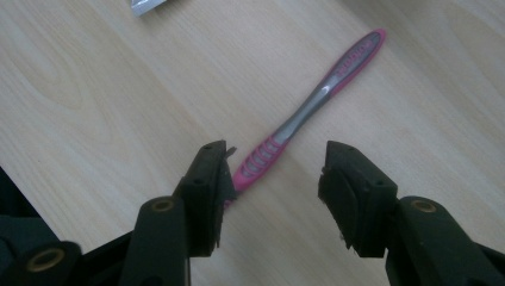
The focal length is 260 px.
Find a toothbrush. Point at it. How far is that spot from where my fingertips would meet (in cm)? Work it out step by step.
Where the fingertips would meet: pixel (272, 157), depth ≈ 11.2 cm
Toothbrush: pixel (262, 157), depth ≈ 13.8 cm
Forward = object depth - fingertip depth = 13.8 - 11.2 = 2.6 cm
Right of the fingertips ≈ -0.3 cm
Down from the fingertips ≈ 0.2 cm
Distance = sqrt(forward^2 + right^2 + down^2) = sqrt(2.6^2 + (-0.3)^2 + 0.2^2) = 2.6 cm
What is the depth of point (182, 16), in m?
0.15
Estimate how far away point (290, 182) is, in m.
0.15
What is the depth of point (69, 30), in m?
0.16
